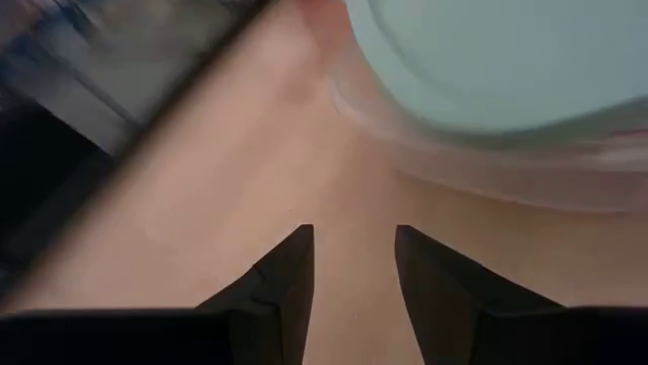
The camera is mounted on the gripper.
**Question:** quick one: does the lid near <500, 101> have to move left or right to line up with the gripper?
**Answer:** Left

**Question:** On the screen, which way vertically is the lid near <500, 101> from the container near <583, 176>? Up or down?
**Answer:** Up

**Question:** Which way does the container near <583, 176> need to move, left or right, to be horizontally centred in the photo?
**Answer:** Left

